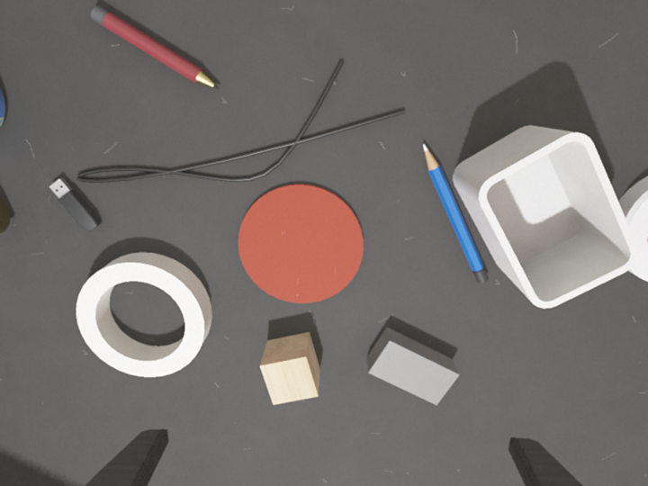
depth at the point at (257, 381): 40.8 centimeters
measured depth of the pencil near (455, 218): 34.2 centimeters
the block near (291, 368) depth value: 35.6 centimeters
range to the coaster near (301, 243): 35.9 centimeters
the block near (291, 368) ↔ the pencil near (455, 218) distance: 17.9 centimeters
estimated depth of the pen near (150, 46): 30.8 centimeters
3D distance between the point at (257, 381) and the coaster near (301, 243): 14.5 centimeters
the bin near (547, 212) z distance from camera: 34.5 centimeters
